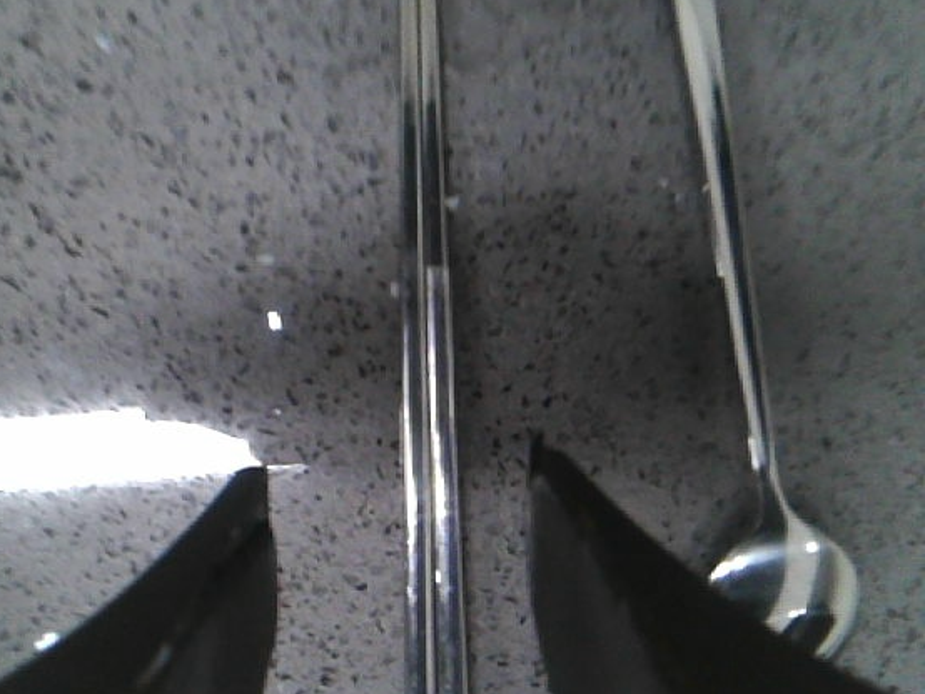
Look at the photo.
forward distance from fingertips along the gripper's pointing direction to the slim shiny utensil at <436, 656>:
1.8 inches
forward reach from fingertips to the spoon:
2.0 inches
shift to point the jaws at the spoon:
Right 3.3 inches, then down 2.0 inches
lateral and vertical fingertip move to the slim shiny utensil at <436, 656>:
Right 0.3 inches, then down 2.7 inches
